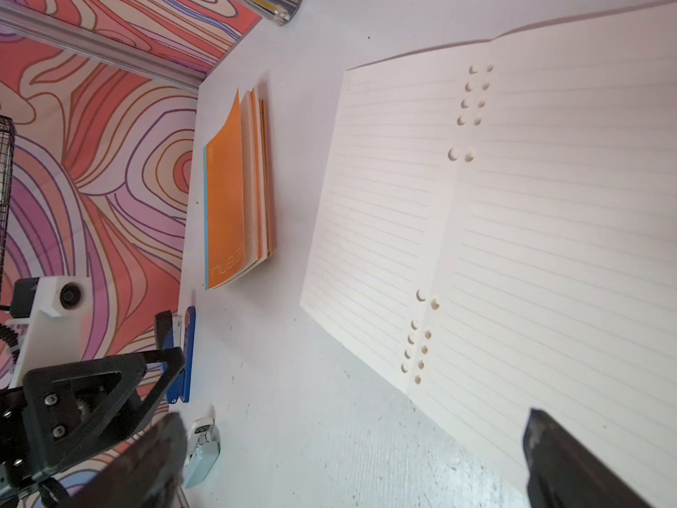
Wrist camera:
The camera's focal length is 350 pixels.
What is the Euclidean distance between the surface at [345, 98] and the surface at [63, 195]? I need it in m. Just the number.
0.642
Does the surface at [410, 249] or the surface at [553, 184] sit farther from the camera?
surface at [410, 249]
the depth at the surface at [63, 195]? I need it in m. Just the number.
0.686
